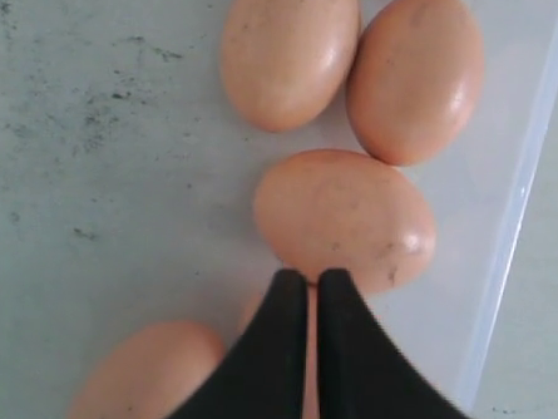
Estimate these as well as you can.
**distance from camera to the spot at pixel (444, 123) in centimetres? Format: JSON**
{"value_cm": 18}

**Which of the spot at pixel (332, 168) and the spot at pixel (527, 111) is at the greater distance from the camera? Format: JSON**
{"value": "spot at pixel (527, 111)"}

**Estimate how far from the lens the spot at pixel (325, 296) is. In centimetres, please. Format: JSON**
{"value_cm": 10}

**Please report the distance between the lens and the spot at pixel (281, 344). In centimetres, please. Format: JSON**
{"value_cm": 9}

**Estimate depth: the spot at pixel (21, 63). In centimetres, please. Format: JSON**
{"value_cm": 20}

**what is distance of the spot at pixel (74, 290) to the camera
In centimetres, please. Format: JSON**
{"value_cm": 21}

